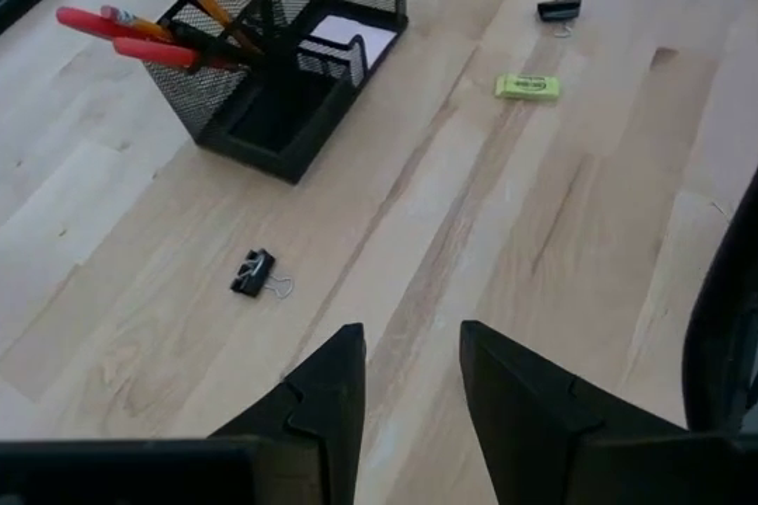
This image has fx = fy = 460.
Fill the blank with left or right so the sentence is incorrect for the camera view: 'The gripper is not to the ___ of the black binder clip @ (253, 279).'

right

Which side of the image is free of the black binder clip, left or right?

right

